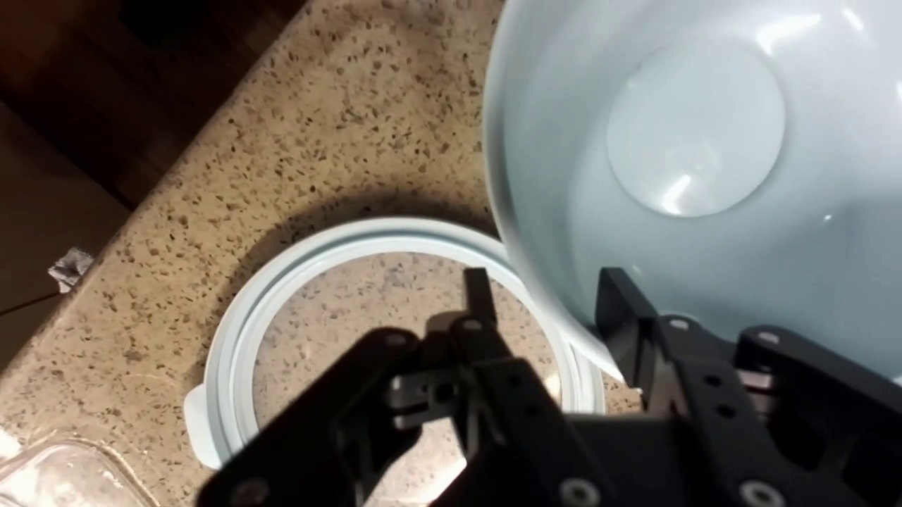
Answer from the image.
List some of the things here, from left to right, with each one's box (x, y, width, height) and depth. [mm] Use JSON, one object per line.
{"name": "clear plastic lid", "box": [0, 441, 151, 66], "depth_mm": 272}
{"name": "clear plastic lid", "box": [254, 253, 306, 253], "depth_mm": 249}

